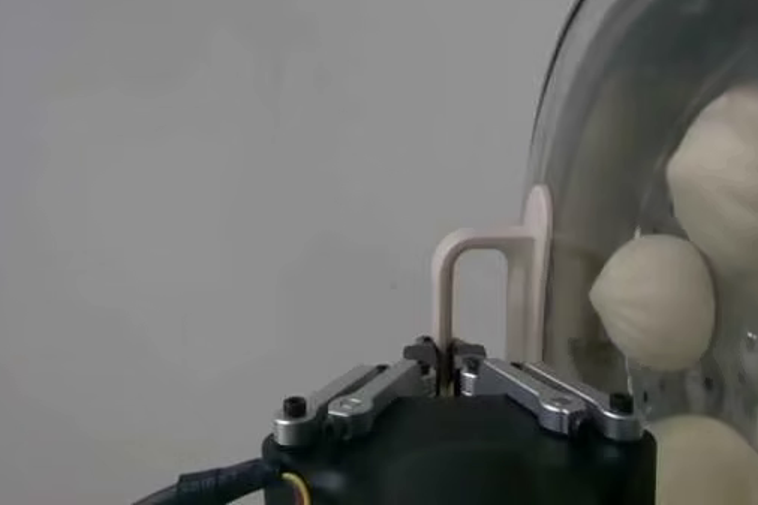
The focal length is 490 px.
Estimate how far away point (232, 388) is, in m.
0.568
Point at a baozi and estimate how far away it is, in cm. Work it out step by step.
Position in the image: (653, 292)
Opposite edges: (629, 244), (690, 366)
Apparent size = √((690 - 629)² + (366 - 244)²) = 136 px
Real size ≈ 7.1 cm
Depth = focal length · real size / apparent size = 490 · 7.1 / 136 = 25.6 cm
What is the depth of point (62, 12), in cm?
50.7
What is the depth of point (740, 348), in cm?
23.3
